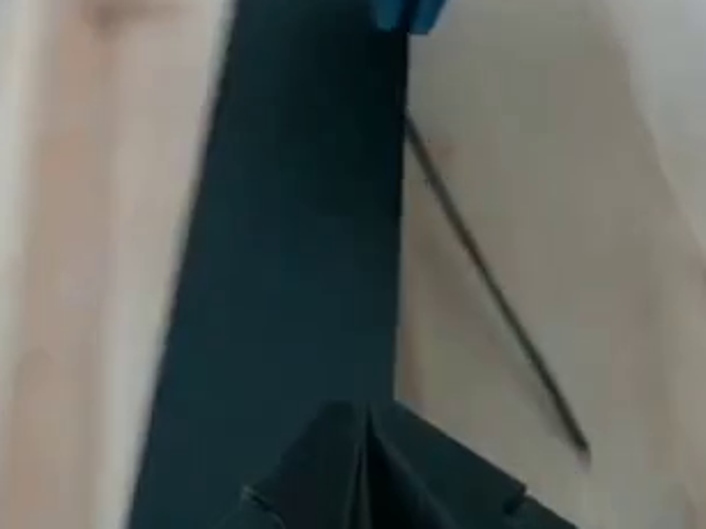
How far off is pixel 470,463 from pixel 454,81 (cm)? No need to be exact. Around 19 centimetres.
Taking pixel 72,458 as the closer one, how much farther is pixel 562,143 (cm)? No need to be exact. The gap is 7 centimetres.
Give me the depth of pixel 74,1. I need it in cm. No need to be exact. That's 26 centimetres.
